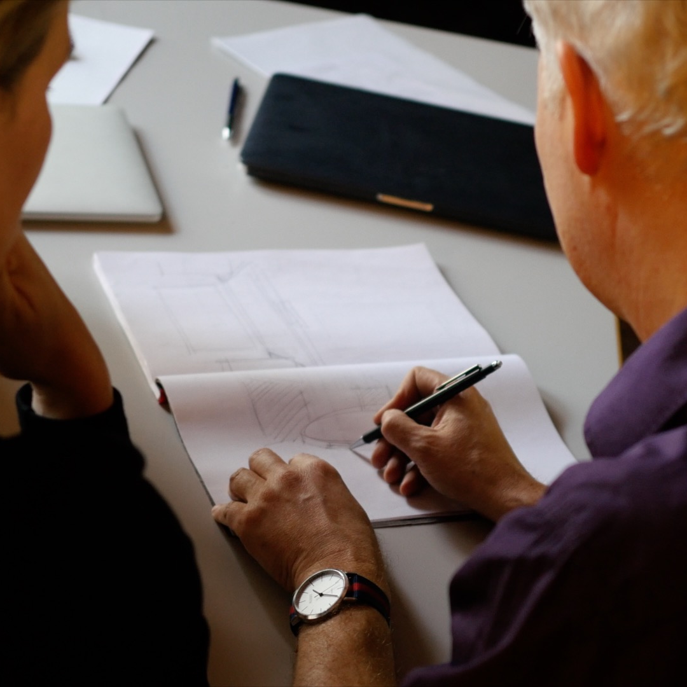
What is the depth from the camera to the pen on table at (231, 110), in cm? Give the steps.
Edge pixels: (238, 77), (226, 141)
Physical span parallel to the image plane ≈ 9.8 cm
Span in pixels = √((238 − 226)² + (141 − 77)²) = 65 px
Focal length ≈ 1020 px
Depth = focal length × physical span / span in pixels = 1020 × 9.8 / 65 = 153.8 cm
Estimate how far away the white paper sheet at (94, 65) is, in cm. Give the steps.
Edge pixels: (111, 22), (87, 105)
Physical span parallel to the image plane ≈ 13.6 cm
Span in pixels = √((111 − 87)² + (105 − 22)²) = 86 px
Depth = focal length × physical span / span in pixels = 1020 × 13.6 / 86 = 161.3 cm
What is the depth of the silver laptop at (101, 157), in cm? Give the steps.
Edge pixels: (22, 210), (163, 210)
Physical span parallel to the image plane ≈ 18.2 cm
Span in pixels = 163 − 22 = 141 px
Depth = focal length × physical span / span in pixels = 1020 × 18.2 / 141 = 131.7 cm
